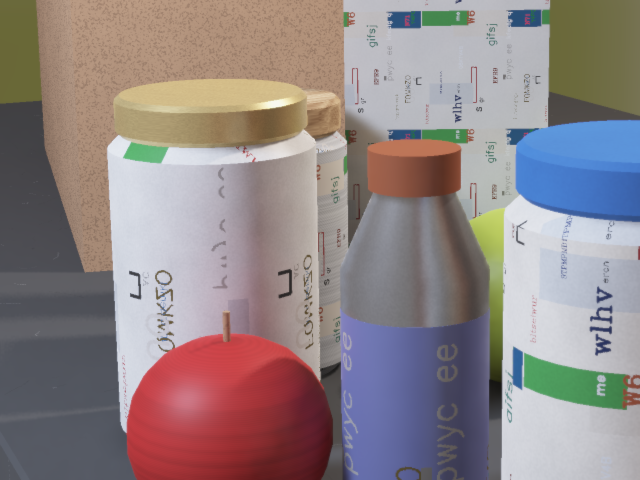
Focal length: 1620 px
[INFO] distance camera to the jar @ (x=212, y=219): 58.1 cm
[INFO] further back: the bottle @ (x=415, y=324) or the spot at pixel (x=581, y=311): The bottle @ (x=415, y=324)
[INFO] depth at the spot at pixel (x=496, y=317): 65.4 cm
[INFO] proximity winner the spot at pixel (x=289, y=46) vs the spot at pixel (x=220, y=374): The spot at pixel (x=220, y=374)
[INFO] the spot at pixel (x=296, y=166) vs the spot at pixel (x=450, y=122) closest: The spot at pixel (x=296, y=166)
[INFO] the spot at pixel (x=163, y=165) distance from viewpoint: 58.0 cm
